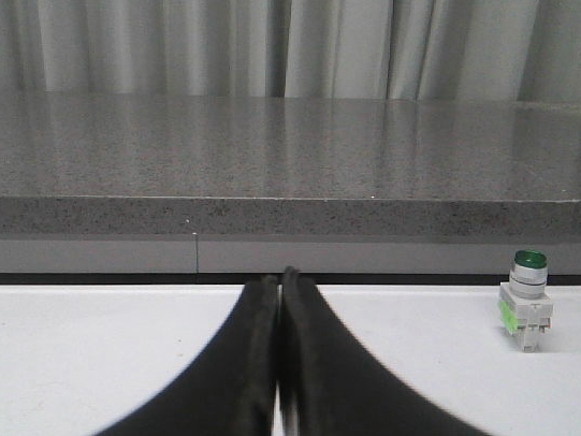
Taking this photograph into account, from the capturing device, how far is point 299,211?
1.695ft

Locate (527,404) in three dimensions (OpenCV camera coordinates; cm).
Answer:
(17.1, 13.4, 39.6)

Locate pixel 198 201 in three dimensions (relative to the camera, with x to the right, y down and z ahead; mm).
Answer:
(-90, -16, 509)

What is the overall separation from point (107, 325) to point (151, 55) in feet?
2.51

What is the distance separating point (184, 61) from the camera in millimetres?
1092

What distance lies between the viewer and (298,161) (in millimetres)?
636

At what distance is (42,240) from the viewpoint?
0.53m

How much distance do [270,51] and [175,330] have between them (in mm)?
753

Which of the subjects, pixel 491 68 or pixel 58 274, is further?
pixel 491 68

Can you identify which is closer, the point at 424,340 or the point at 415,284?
the point at 424,340

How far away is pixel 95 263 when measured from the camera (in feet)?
1.78

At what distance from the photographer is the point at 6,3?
3.471 feet

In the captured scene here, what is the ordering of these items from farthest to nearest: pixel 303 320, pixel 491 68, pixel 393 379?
1. pixel 491 68
2. pixel 303 320
3. pixel 393 379

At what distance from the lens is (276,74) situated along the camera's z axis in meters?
1.11

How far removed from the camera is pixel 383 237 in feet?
1.76

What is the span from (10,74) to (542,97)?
117.6 centimetres

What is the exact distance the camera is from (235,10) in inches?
41.72

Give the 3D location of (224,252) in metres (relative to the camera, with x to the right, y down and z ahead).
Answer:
(-0.068, 0.036, 0.543)

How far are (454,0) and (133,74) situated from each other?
674 millimetres

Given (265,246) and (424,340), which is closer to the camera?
(424,340)

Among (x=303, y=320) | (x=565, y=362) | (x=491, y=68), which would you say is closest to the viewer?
(x=303, y=320)

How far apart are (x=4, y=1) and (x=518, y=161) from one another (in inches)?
40.30

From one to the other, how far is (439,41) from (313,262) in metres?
0.73
